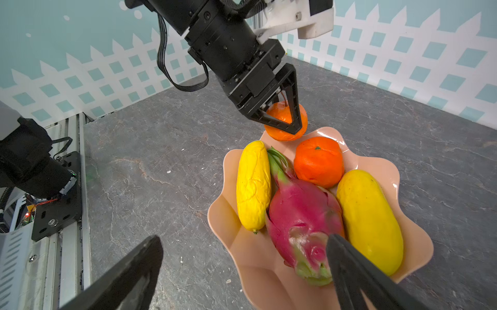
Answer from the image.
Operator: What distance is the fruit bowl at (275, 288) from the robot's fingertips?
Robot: 12.9 centimeters away.
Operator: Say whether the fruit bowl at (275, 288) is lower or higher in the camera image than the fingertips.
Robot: The fruit bowl at (275, 288) is lower in the camera image.
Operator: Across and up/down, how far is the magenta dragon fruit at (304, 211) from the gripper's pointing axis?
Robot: Shift 6.5 centimeters right and 5.1 centimeters down.
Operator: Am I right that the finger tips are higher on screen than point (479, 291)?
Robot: Yes.
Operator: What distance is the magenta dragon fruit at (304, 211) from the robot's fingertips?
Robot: 11.0 centimeters away.
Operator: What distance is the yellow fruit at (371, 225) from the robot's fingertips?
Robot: 15.7 centimeters away.
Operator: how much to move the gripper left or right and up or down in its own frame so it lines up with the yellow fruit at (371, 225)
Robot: It's 13.2 centimeters right and 5.9 centimeters down.
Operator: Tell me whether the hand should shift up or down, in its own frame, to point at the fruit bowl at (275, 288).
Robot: The gripper should go down.
